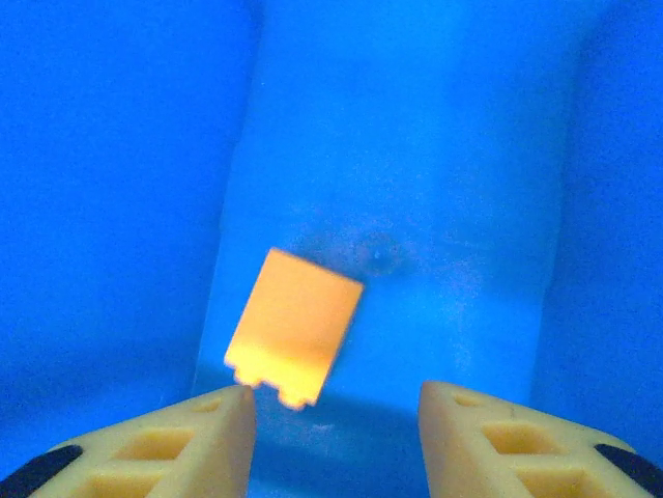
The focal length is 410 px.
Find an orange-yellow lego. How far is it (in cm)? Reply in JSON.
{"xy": [297, 313], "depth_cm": 12.4}
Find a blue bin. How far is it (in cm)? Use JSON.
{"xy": [459, 153], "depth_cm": 15.1}
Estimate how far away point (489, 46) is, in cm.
15.3
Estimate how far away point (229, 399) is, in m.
0.08
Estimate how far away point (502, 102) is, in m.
0.15
